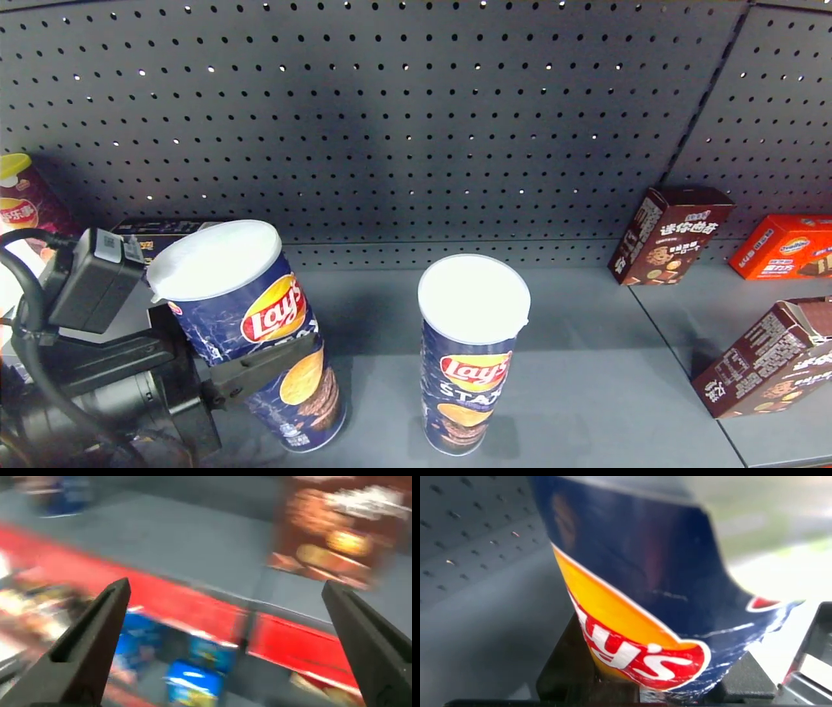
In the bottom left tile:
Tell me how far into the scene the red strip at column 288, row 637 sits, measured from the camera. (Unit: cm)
I'd estimate 21.0 cm.
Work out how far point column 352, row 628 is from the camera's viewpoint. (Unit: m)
Point column 352, row 628 sits about 0.096 m away.
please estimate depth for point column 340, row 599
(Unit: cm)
Close to 10.4 cm.
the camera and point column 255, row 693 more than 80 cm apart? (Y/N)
N
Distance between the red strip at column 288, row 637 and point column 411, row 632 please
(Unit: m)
About 0.098 m.
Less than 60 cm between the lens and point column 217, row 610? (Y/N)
Y
